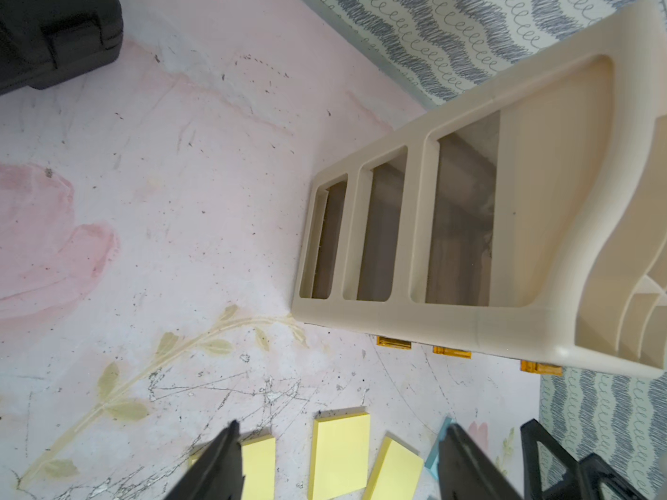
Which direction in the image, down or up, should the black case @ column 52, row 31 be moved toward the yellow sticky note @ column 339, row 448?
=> down
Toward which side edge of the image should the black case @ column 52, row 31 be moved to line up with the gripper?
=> right
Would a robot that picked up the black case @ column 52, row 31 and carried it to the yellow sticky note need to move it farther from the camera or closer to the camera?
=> farther
